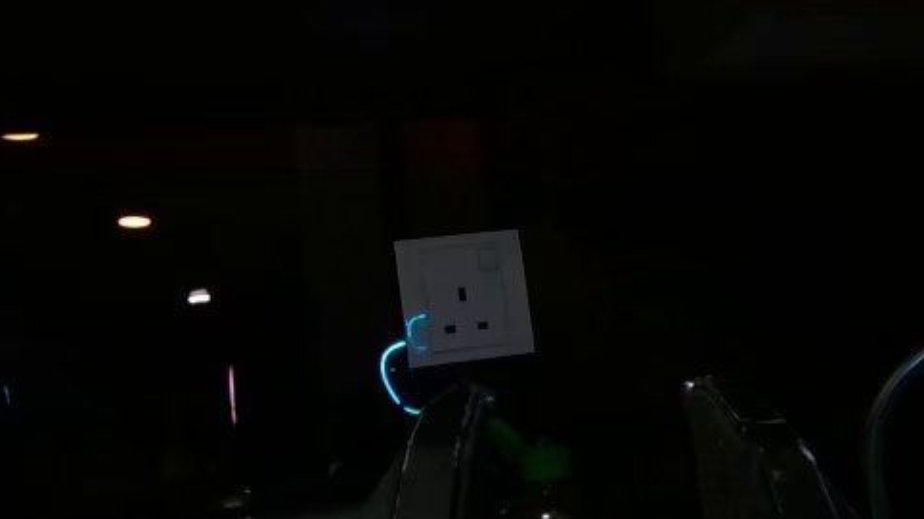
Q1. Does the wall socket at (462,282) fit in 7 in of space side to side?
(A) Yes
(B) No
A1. A

